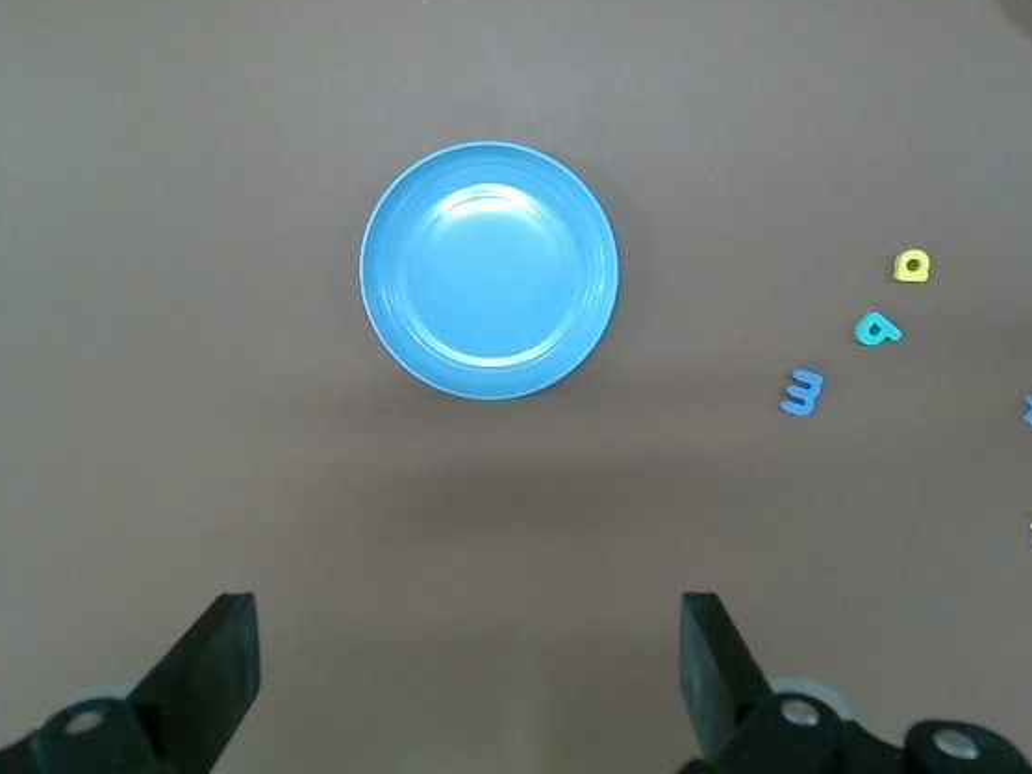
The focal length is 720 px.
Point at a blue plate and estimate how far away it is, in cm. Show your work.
Position in the image: (488, 260)
Edges: (432, 156), (546, 385)
Size in pixels = sqrt((546 - 432)**2 + (385 - 156)**2) = 256 px
Physical size ~ 19.6 cm
Distance = focal length * physical size / size in pixels = 720 * 19.6 / 256 = 55.1 cm
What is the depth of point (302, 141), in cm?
56.0
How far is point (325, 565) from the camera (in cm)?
61.6
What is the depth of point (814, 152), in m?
0.555
